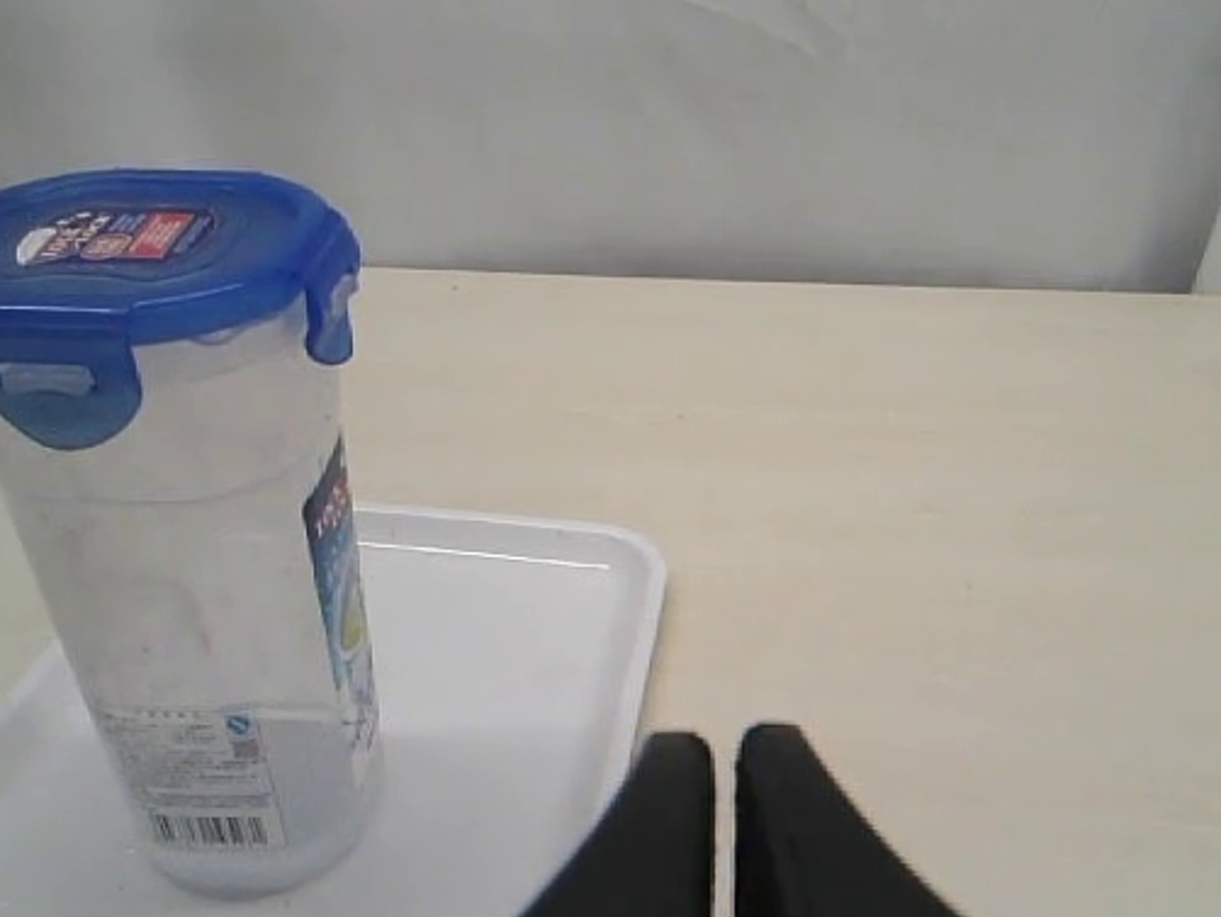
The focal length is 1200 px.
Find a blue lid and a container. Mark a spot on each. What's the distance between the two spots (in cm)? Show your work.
Blue lid: at (54, 273), depth ≈ 23.7 cm
Container: at (139, 334), depth ≈ 22.7 cm
Offset across the image ≈ 2.5 cm
Depth offset = 23.7 − 22.7 = 1.0 cm
Distance = √(offset across the image² + depth offset²) = √(2.5² + 1.0²) = 2.7 cm
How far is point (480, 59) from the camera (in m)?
0.640
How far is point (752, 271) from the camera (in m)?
0.707
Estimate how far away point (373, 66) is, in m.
0.646
